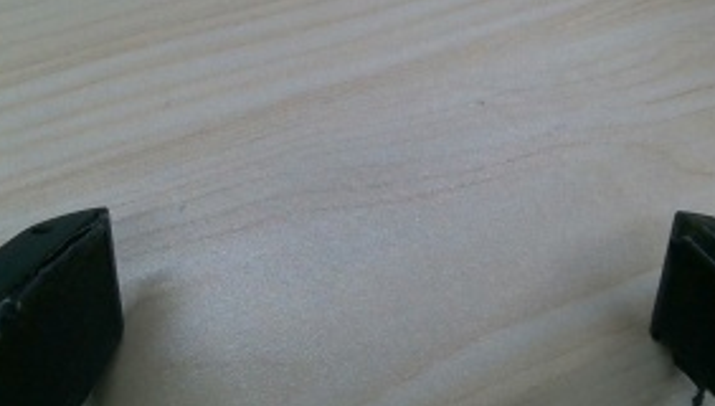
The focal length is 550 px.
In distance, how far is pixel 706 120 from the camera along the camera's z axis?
4.65 inches

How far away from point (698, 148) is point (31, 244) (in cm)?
12.3

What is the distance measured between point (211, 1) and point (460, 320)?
0.301ft

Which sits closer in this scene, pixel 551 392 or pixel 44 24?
pixel 551 392

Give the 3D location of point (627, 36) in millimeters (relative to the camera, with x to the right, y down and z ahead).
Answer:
(62, -38, 128)

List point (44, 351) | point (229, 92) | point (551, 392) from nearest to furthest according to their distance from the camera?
point (44, 351) → point (551, 392) → point (229, 92)

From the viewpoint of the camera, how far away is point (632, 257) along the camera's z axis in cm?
10.4

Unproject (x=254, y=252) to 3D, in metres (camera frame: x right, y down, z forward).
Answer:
(-0.019, 0.009, 0.101)

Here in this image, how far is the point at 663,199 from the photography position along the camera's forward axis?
10.9 cm

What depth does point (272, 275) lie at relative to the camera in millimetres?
99

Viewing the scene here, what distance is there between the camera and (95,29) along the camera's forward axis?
124mm

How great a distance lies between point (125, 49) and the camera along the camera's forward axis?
121 millimetres

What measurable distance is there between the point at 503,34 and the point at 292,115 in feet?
0.171

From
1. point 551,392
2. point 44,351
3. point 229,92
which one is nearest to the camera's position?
point 44,351

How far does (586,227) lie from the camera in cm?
10.6

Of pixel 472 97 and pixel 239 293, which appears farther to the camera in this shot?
pixel 472 97

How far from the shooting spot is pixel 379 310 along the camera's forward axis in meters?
0.097

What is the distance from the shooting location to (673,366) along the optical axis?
0.095m

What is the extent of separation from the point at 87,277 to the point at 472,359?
0.063 metres

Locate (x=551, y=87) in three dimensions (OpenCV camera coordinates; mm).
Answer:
(42, -25, 121)

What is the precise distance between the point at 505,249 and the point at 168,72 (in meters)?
0.080

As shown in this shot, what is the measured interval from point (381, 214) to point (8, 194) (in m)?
0.073

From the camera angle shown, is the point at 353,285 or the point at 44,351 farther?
the point at 353,285
